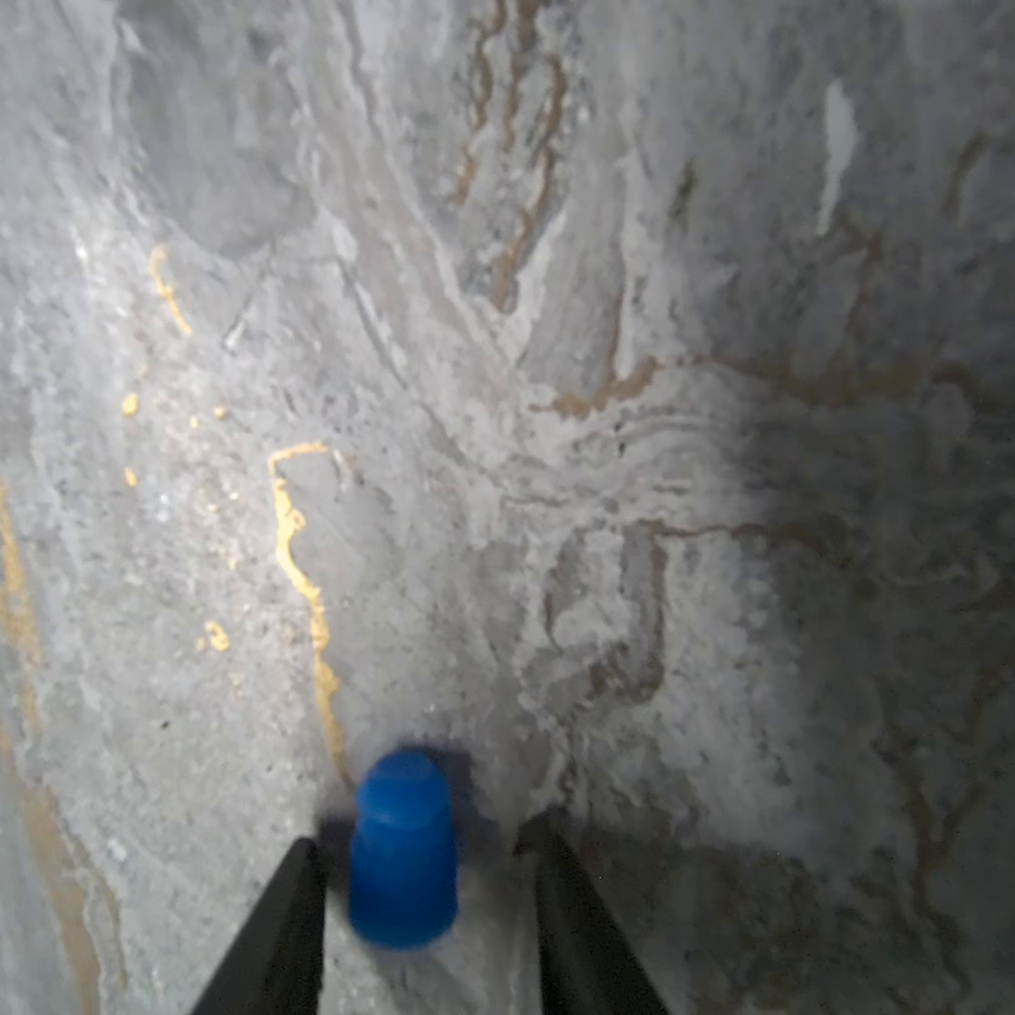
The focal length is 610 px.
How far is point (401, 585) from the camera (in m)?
0.09
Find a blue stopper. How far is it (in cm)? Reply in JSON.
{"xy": [405, 840], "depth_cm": 8.6}
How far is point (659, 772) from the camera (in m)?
0.09
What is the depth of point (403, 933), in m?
0.09
